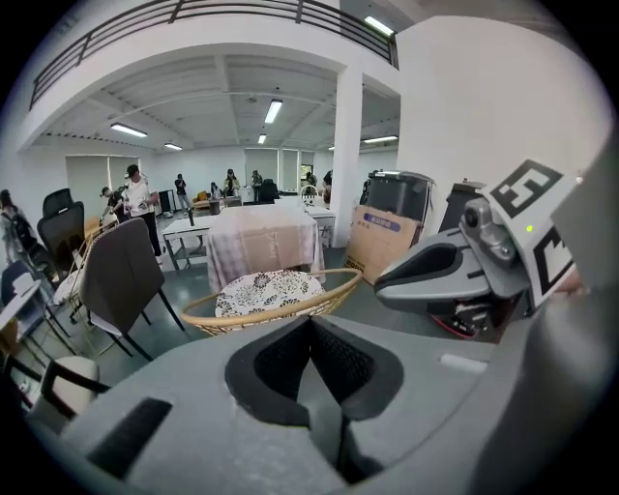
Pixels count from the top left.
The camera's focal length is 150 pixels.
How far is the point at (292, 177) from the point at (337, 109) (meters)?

4.571 m.

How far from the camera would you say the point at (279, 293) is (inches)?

23.2 in.

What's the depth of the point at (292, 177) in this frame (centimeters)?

571.6 cm.

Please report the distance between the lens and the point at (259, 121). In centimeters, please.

320.4 cm.

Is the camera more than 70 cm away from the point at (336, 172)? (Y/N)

Y.

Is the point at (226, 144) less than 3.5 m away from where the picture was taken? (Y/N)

N.

